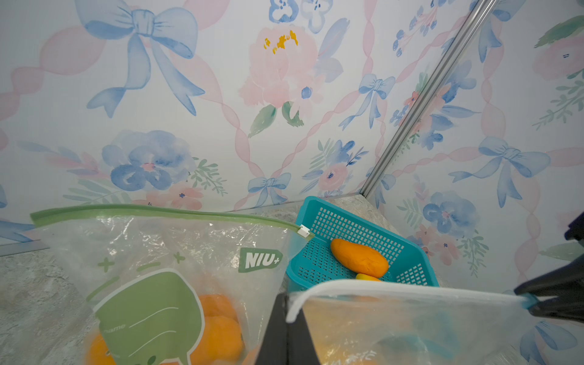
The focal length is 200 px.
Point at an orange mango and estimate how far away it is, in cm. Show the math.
Location: (357, 257)
Edges: (355, 271), (362, 245)
Size in pixels = √((362 - 355)² + (271 - 245)²) = 27 px
Real size ≈ 6.8 cm
Depth = focal length · real size / size in pixels = 200 · 6.8 / 27 = 50.4 cm
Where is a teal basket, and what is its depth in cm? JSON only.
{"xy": [313, 268], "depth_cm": 52.9}
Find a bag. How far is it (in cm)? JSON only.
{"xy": [177, 276], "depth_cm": 20.2}
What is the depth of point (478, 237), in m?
0.625
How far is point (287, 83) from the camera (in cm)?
45.7
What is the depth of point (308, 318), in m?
0.159
